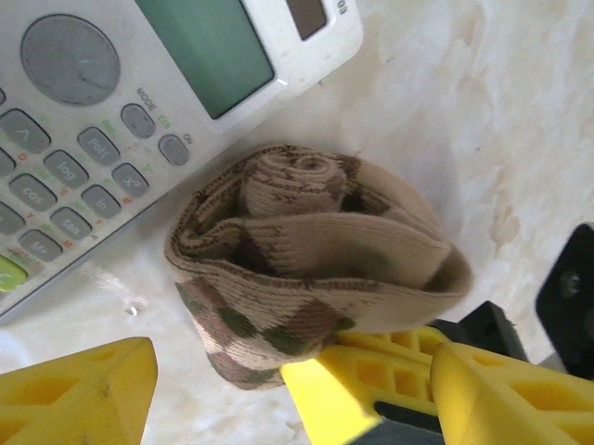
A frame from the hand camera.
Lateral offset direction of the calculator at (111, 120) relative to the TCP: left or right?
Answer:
left
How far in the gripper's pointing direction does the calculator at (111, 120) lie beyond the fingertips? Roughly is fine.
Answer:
2 cm
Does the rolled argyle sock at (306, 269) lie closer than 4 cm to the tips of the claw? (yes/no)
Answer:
yes
